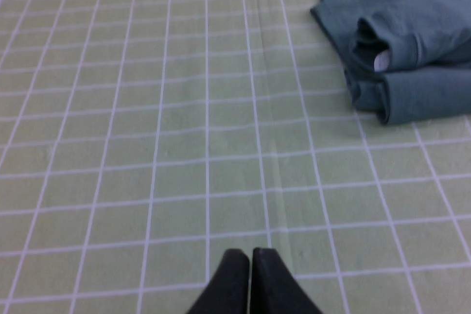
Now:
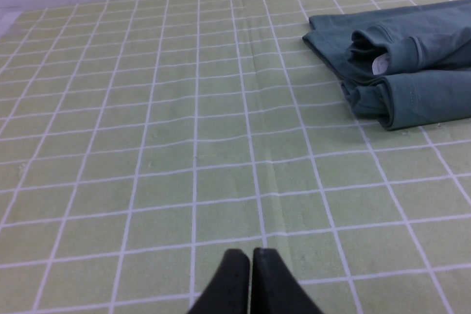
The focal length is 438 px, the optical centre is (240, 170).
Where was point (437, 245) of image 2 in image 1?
[415, 246]
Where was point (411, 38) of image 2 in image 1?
[413, 36]
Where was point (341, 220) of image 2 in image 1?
[336, 218]
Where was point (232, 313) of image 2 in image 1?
on the gripper
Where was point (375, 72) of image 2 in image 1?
[376, 68]
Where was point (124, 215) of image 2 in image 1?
[146, 204]
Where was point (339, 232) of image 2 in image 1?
[333, 229]
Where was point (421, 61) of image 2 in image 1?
[420, 61]
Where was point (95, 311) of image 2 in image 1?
[127, 295]
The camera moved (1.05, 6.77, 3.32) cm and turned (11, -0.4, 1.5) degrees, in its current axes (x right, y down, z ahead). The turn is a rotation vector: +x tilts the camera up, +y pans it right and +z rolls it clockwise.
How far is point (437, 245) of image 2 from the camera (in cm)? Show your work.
In image 1: (415, 246)
Lens distortion: small
Corrected for the turn = (415, 246) rotated by (-11, 0.4, -1.5) degrees = (431, 332)
Parallax in y = 332 - 245 = 87 px
Pixels from centre = 332 - 170 = 162 px
Depth = (focal length * move down - pixels from centre * move ahead) / parallax = (438 * 6.77 - 162 * 3.32) / 87 = (2965.26 - 537.84) / 87 = 2427.42 / 87 = 27.9 cm
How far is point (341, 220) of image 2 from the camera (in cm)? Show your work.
In image 1: (336, 218)
Lens distortion: small
Corrected for the turn = (336, 218) rotated by (-11, 0.4, -1.5) degrees = (346, 303)
Parallax in y = 303 - 220 = 83 px
Pixels from centre = 303 - 170 = 133 px
Depth = (focal length * move down - pixels from centre * move ahead) / parallax = (438 * 6.77 - 133 * 3.32) / 83 = (2965.26 - 441.56) / 83 = 2523.7 / 83 = 30.4 cm
